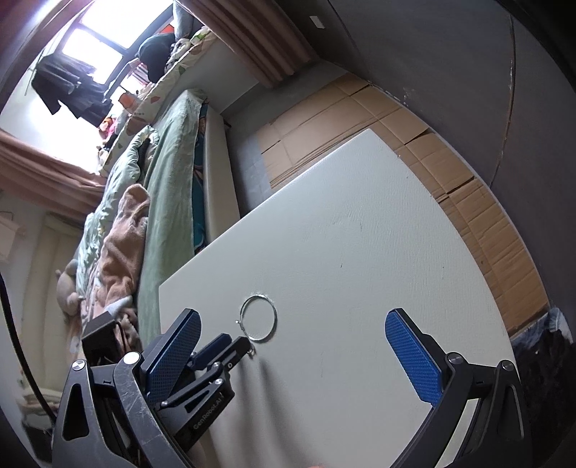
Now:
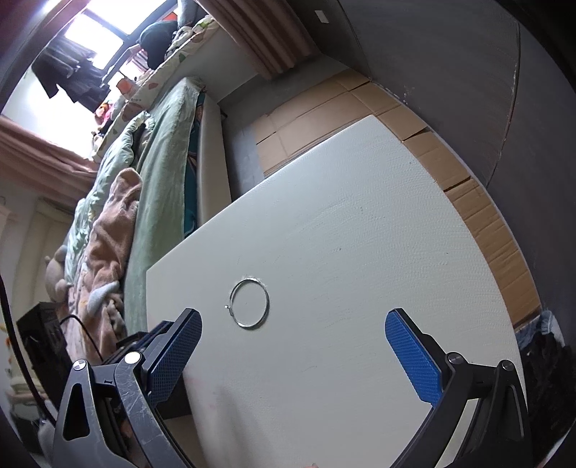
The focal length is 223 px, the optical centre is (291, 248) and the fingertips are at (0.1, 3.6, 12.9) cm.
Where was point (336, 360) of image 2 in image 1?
[342, 368]
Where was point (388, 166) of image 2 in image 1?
[385, 181]
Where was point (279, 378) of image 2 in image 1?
[288, 387]
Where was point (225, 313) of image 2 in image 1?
[236, 327]
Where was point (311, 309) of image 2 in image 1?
[316, 322]
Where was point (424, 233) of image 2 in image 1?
[421, 246]
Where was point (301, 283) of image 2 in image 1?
[306, 298]
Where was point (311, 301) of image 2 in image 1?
[316, 315]
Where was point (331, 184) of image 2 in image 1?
[332, 201]
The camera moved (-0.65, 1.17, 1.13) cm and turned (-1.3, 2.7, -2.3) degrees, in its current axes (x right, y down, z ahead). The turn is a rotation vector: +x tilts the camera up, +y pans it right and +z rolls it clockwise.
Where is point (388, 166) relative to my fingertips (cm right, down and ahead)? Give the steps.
Match in image 1: (385, 181)
Lens distortion: too large to triangulate
Estimated depth: about 18.2 cm
Right of the camera: about 9.0 cm
Down from the camera: about -7.6 cm
Offset = (right, down, depth) - fingertips = (9.0, -7.6, 18.2) - (0.1, 3.6, 12.9) = (8.9, -11.2, 5.3) cm
Between the fingers? no
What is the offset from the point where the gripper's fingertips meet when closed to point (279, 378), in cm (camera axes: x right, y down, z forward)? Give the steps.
Match in image 1: (288, 387)
Lens distortion: too large to triangulate
Estimated depth: about 17.6 cm
Right of the camera: about -1.1 cm
Down from the camera: about 11.8 cm
Offset = (right, down, depth) - fingertips = (-1.1, 11.8, 17.6) - (0.1, 3.6, 12.9) = (-1.2, 8.2, 4.7) cm
Between the fingers? no
